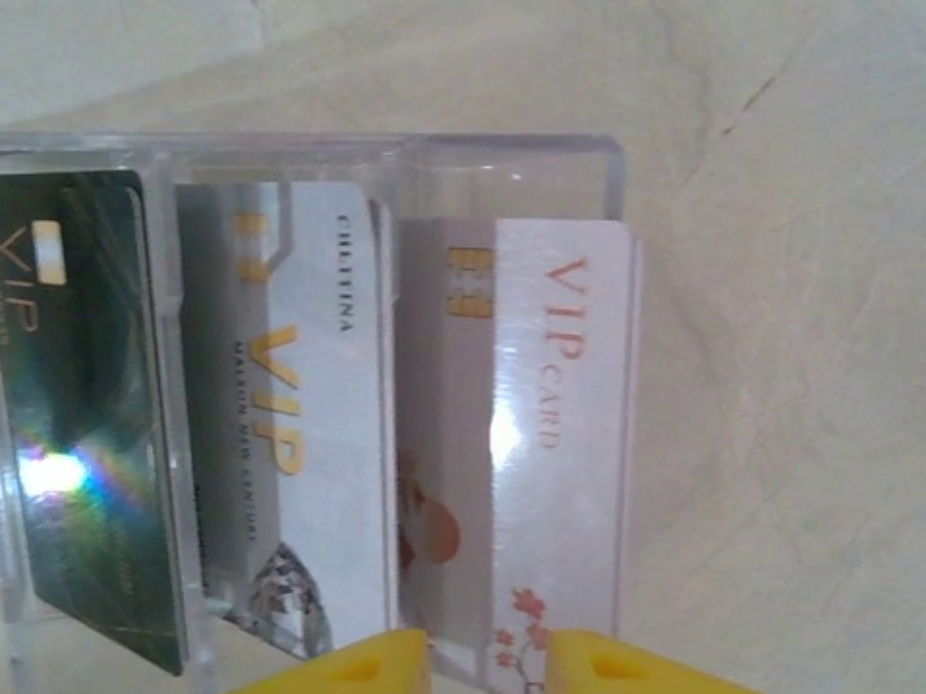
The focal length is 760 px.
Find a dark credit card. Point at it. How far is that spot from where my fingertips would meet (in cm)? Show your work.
Where the fingertips would meet: pixel (488, 671), depth ≈ 9.3 cm
Dark credit card: pixel (62, 232), depth ≈ 12.9 cm
Ahead = object depth - fingertip depth = 12.9 - 9.3 = 3.6 cm
Right of the fingertips ≈ -7.2 cm
Down from the fingertips ≈ -6.1 cm
Straight-line distance = sqrt(ahead^2 + right^2 + down^2) = sqrt(3.6^2 + (-7.2)^2 + (-6.1)^2) = 10.1 cm
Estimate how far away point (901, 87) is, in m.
0.18
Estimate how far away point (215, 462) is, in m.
0.14
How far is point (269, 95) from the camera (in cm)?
15.8
